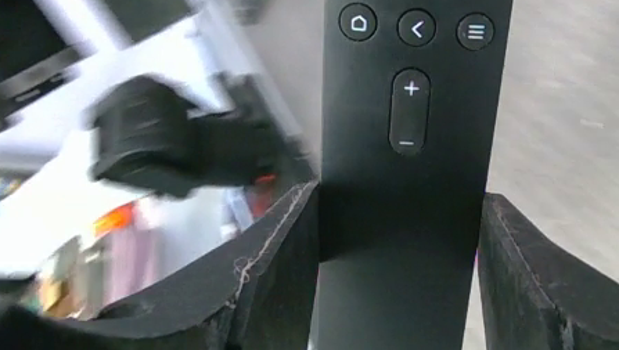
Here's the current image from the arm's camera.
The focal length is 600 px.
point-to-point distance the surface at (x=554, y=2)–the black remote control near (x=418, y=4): 20.8 centimeters
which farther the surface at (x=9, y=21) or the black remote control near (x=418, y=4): the surface at (x=9, y=21)
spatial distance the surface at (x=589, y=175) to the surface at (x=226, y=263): 22.1 centimeters
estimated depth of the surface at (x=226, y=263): 9.7 centimeters
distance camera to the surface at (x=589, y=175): 26.5 centimeters
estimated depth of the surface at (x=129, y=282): 83.1 centimeters
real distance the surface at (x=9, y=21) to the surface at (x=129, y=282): 55.7 centimeters
